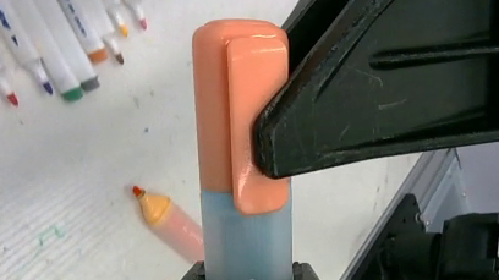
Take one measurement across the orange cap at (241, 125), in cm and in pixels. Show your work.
True size ≈ 4.4 cm
Edge pixels: (240, 20), (242, 213)
Size in the image = √((242 - 240)² + (213 - 20)²) = 193 px
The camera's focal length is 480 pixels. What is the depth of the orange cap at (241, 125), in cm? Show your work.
Depth = focal length × true size / size in the image = 480 × 4.4 / 193 = 10.9 cm
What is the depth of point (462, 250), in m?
0.517
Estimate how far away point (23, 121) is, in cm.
27.3
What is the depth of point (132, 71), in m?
0.331
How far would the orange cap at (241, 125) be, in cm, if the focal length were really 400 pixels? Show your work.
Depth = focal length × true size / size in the image = 400 × 4.4 / 193 = 9.1 cm
